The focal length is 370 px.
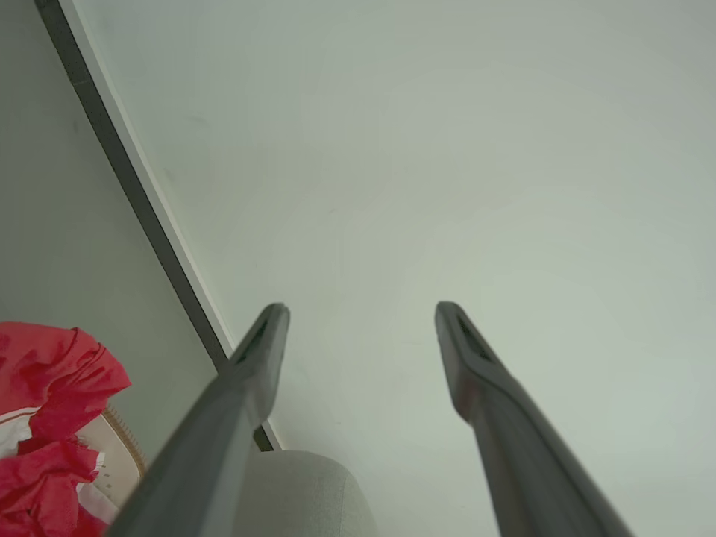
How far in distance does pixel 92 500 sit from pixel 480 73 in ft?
2.58

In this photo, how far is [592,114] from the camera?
58.1cm

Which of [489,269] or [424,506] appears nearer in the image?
[489,269]

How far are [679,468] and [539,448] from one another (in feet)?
4.30

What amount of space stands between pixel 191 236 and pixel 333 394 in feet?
1.63

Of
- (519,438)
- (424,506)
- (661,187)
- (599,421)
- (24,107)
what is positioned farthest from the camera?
(424,506)

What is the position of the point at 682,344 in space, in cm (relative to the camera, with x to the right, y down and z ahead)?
(69.0, 16.1, 74.8)

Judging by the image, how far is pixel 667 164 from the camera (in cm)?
60.1

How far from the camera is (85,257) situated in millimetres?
581

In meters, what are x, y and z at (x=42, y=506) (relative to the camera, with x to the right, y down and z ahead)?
(-0.333, 0.251, 0.349)

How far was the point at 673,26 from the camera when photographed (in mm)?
518

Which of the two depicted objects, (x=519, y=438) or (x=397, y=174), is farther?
(x=397, y=174)

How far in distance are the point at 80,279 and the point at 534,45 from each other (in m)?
0.79

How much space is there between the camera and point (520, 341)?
78.0 centimetres

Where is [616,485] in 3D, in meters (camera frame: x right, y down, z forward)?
(0.727, 0.608, 0.967)

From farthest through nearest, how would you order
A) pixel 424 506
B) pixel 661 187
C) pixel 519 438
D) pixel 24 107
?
pixel 424 506 > pixel 661 187 > pixel 24 107 > pixel 519 438

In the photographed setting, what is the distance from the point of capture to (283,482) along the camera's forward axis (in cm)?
63.8

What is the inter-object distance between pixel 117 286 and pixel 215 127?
1.085 ft

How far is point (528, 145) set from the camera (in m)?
0.61

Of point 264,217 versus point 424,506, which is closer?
point 264,217

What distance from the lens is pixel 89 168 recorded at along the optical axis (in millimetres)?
616

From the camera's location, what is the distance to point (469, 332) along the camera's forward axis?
0.288 ft

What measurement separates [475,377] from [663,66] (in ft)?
2.35
